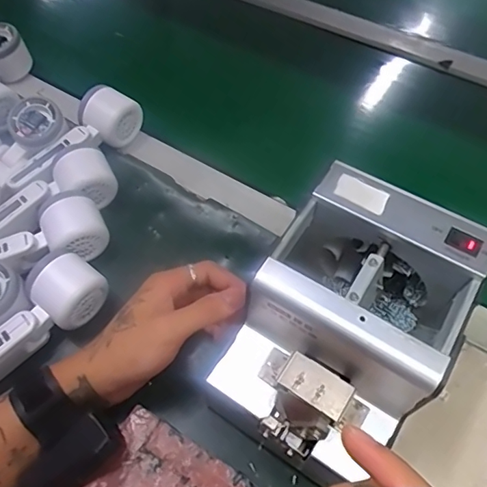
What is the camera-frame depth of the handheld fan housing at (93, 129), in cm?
54.4
